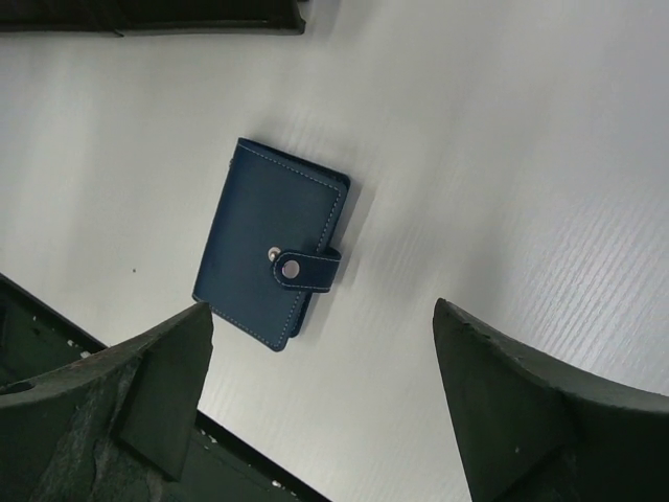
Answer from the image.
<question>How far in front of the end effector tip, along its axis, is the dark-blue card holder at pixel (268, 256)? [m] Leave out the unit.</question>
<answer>0.071</answer>
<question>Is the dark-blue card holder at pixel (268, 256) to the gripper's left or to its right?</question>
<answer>left</answer>
